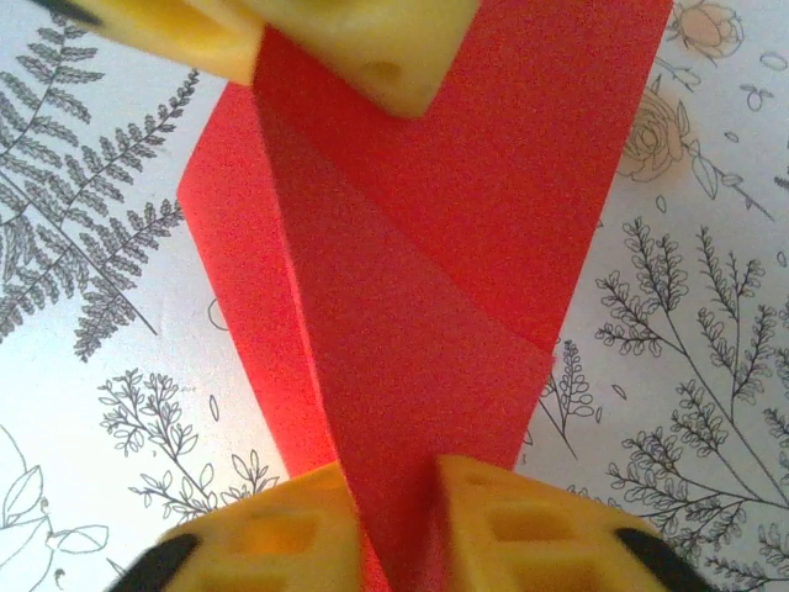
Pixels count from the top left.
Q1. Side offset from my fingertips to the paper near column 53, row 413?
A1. That's 3.0 in left.

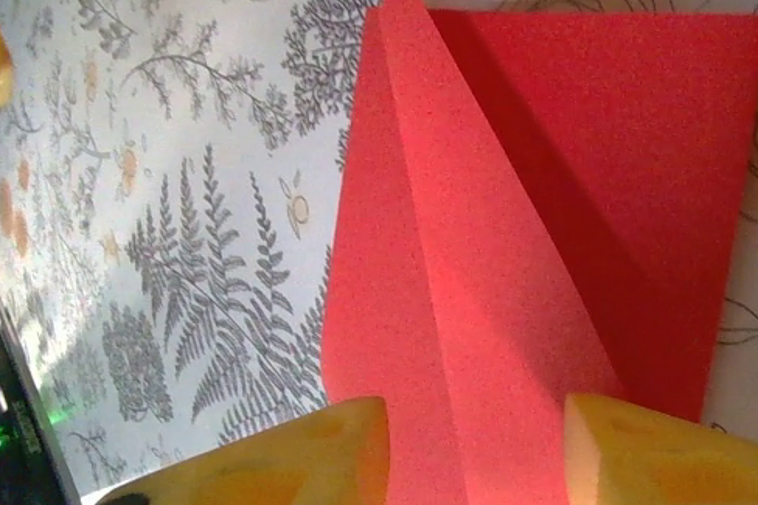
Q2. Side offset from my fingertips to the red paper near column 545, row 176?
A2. That's 0.5 in right.

